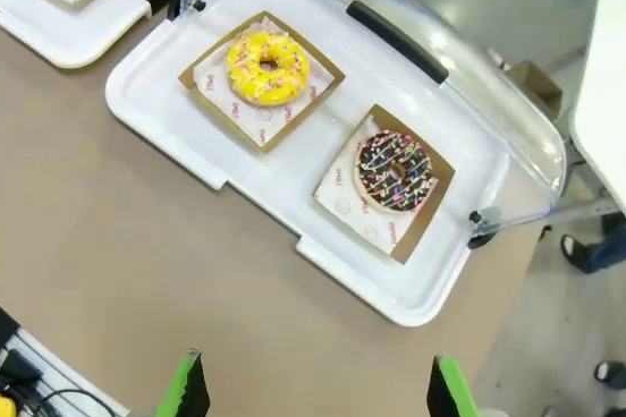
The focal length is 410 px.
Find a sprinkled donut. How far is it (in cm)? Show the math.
Position in the image: (392, 169)
Edges: (368, 139), (416, 207)
Span in pixels = sqrt((416 - 368)^2 + (207 - 139)^2) = 83 px
Actual span ≈ 9.3 cm
Distance = focal length * actual span / span in pixels = 410 * 9.3 / 83 = 45.9 cm
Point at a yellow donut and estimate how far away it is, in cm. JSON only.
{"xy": [262, 86], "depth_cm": 41.0}
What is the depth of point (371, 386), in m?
0.452
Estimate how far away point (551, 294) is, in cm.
174.0
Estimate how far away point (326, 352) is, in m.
0.442
